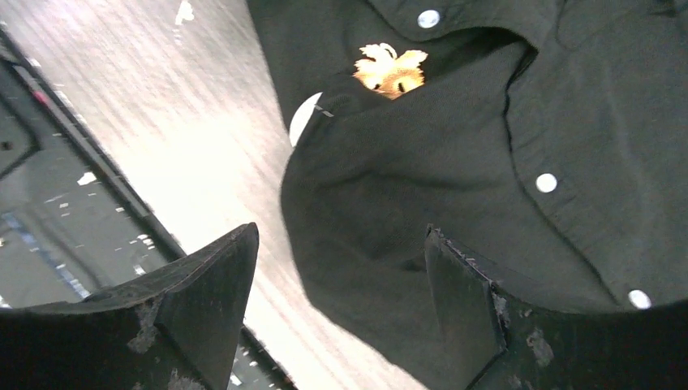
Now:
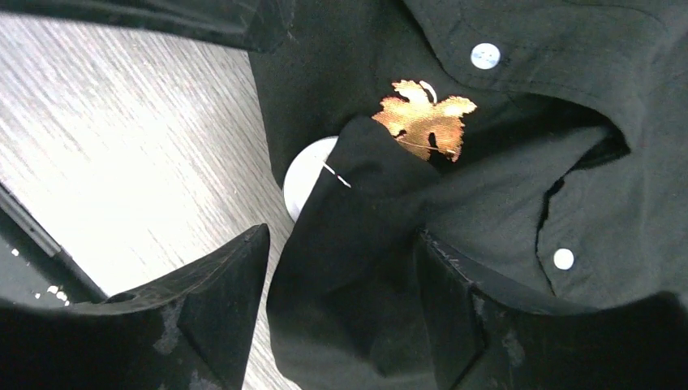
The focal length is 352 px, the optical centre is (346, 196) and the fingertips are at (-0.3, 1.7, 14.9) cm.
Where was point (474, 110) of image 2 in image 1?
[426, 58]
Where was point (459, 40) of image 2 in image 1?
[406, 11]
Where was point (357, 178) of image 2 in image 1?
[338, 108]
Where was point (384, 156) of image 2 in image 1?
[358, 93]
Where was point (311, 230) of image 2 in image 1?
[306, 147]
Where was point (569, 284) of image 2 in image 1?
[556, 203]
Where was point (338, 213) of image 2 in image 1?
[324, 133]
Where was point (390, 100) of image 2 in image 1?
[361, 61]
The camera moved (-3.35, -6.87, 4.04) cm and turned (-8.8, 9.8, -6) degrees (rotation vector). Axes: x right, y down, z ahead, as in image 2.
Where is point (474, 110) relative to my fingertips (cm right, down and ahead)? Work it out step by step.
In image 1: (426, 58)
Lens distortion: small
With the camera's turn undone = (426, 58) rotated by (8.8, -9.8, 6) degrees = (385, 3)
Shift in y = 3 - 110 = -107 px
Pixels from centre = 3 - 196 = -193 px
Depth = (focal length * move down - pixels from centre * move ahead) / shift = (352 * (-6.87) - (-193) * 4.04) / (-107) = (-2418.24 - (-779.72)) / (-107) = -1638.52 / (-107) = 15.3 cm
Right of the camera = (x - centre x) * depth / focal length = (474 - 346) * 15.3 / 352 = 5.6 cm
Down from the camera = (y - centre y) * depth / focal length = (110 - 196) * 15.3 / 352 = -3.7 cm
Offset = (right, down, depth) - fingertips = (5.6, -3.7, 15.3) - (-0.3, 1.7, 14.9) = (5.9, -5.4, 0.4) cm
Between the fingers? no
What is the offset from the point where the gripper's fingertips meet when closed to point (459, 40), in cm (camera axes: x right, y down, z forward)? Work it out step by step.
In image 1: (406, 11)
Lens distortion: small
With the camera's turn undone = (406, 11) rotated by (8.8, -9.8, 6) degrees = (371, -55)
Shift in y = -55 - 40 = -95 px
Pixels from centre = -55 - 196 = -251 px
Depth = (focal length * move down - pixels from centre * move ahead) / shift = (352 * (-6.87) - (-251) * 4.04) / (-95) = (-2418.24 - (-1014.04)) / (-95) = -1404.2 / (-95) = 14.8 cm
Right of the camera = (x - centre x) * depth / focal length = (459 - 346) * 14.8 / 352 = 4.8 cm
Down from the camera = (y - centre y) * depth / focal length = (40 - 196) * 14.8 / 352 = -6.6 cm
Offset = (right, down, depth) - fingertips = (4.8, -6.6, 14.8) - (-0.3, 1.7, 14.9) = (5.1, -8.3, -0.1) cm
Between the fingers? no
